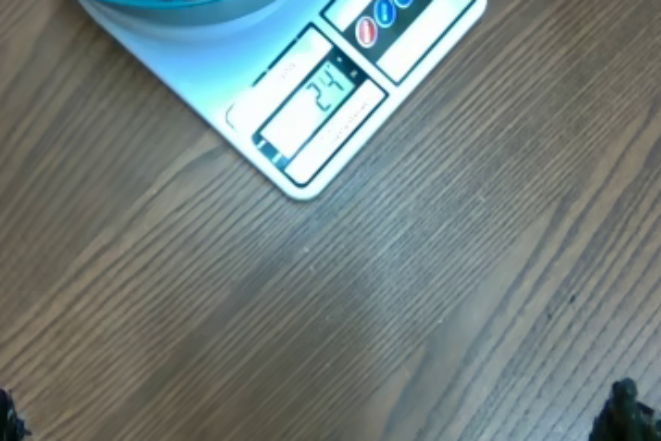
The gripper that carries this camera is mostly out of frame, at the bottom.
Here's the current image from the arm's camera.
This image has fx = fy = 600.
fingertip distance (the white scale near 339,88): 23.9 cm
